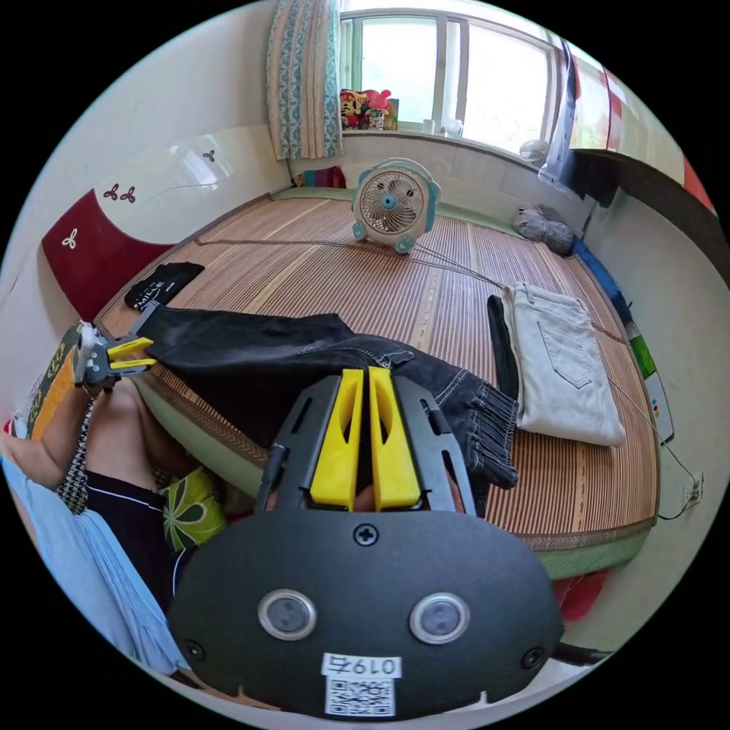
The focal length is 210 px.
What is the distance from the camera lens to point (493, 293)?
23.99 inches

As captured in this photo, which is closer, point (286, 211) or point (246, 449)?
point (246, 449)

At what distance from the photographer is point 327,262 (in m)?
0.680

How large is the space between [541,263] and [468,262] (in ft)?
1.729

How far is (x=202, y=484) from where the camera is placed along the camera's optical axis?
0.427 m

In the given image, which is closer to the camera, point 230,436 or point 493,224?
point 230,436

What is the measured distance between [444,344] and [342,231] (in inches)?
28.65

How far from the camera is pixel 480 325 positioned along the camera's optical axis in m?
0.519

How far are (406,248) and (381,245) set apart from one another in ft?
0.374

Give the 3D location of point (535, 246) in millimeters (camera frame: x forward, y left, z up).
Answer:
(922, -1031, 744)

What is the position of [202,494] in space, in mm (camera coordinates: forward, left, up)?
(410, 441, -337)

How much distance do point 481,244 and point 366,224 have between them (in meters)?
0.589

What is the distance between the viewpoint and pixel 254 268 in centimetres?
68.1

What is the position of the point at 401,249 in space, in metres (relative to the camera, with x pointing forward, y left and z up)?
(0.714, -0.130, 0.446)

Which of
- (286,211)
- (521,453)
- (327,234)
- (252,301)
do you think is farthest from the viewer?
(286,211)

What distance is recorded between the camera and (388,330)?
0.504 m

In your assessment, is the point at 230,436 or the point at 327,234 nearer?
the point at 230,436

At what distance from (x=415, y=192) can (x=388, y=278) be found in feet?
1.165

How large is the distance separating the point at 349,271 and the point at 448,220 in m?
0.854

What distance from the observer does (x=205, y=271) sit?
2.318 feet

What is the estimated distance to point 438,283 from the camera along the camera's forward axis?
622mm

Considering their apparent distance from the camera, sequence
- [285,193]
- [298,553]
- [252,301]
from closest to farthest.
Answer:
[298,553] < [252,301] < [285,193]

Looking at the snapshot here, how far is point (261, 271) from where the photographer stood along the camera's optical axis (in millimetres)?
664
